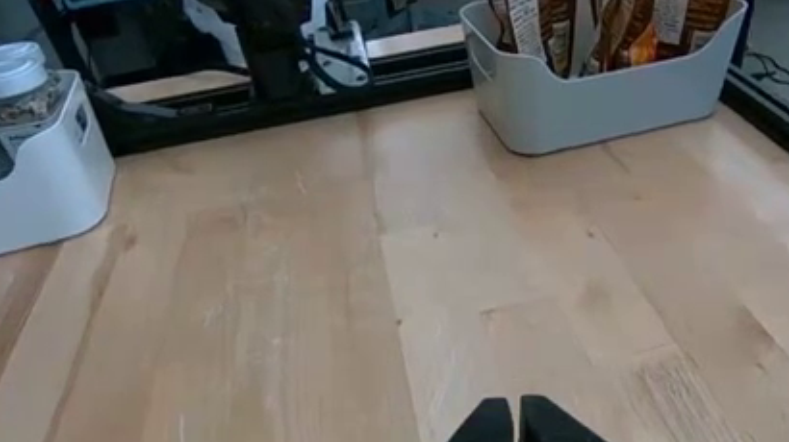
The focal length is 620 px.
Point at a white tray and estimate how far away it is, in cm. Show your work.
Pixel: (549, 112)
Endpoints: (471, 79), (723, 73)
Apparent size = √((723 − 471)² + (79 − 73)²) = 252 px
Actual size ≈ 19.6 cm
Depth = focal length × actual size / apparent size = 620 × 19.6 / 252 = 48.2 cm
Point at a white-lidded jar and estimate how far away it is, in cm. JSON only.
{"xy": [22, 91], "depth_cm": 42.8}
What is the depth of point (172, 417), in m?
0.324
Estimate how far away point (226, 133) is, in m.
0.573
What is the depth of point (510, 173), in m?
0.469
